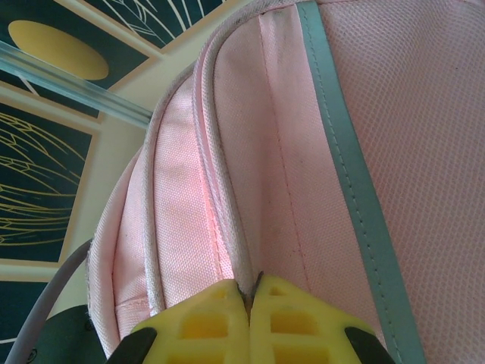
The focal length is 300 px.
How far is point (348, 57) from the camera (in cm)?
12.5
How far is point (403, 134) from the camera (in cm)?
11.7
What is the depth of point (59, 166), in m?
0.68
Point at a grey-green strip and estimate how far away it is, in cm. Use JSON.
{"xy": [356, 174], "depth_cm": 11.4}
